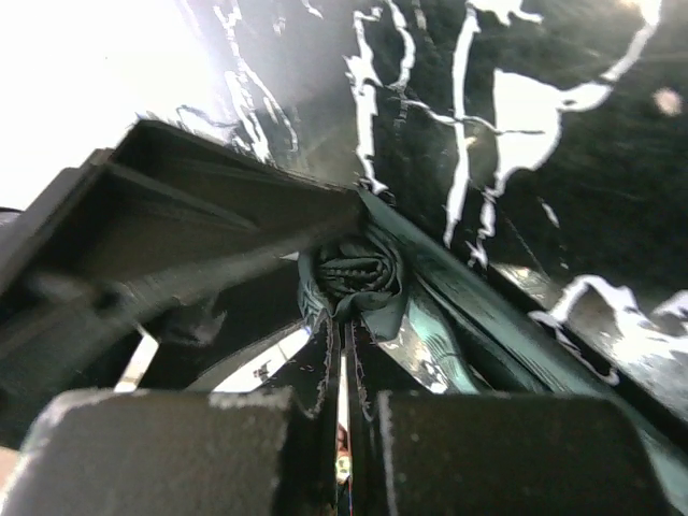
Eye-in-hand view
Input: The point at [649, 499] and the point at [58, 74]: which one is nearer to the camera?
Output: point at [649, 499]
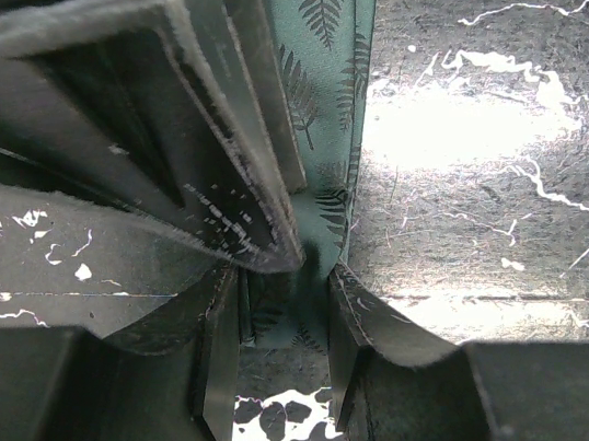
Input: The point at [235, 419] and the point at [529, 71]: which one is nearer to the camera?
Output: point at [235, 419]
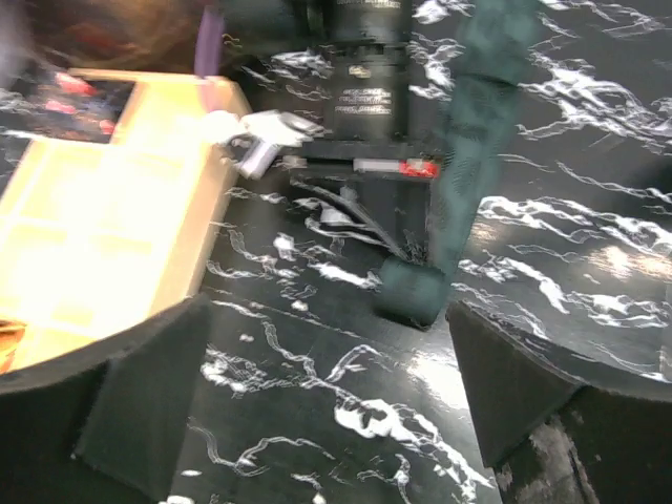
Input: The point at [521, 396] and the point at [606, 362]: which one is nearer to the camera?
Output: point at [521, 396]
